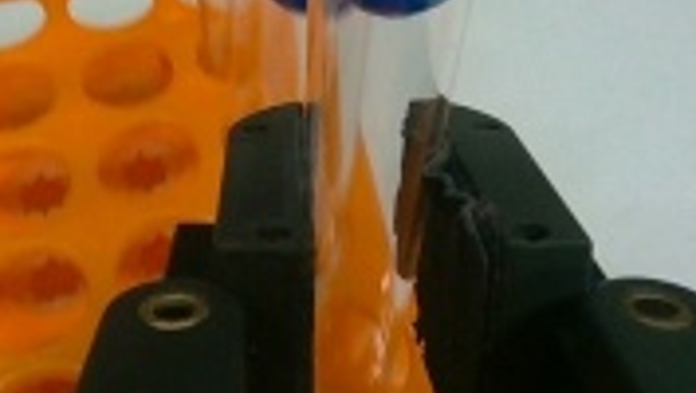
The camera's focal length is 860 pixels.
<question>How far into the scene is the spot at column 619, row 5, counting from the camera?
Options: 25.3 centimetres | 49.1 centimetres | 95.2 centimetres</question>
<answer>25.3 centimetres</answer>
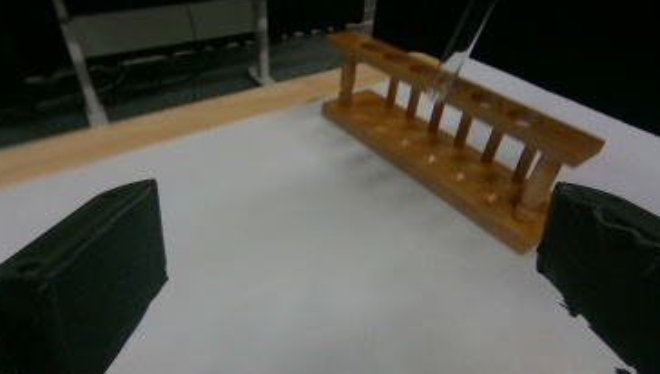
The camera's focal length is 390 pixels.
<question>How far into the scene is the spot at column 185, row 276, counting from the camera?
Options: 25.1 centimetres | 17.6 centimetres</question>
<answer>25.1 centimetres</answer>
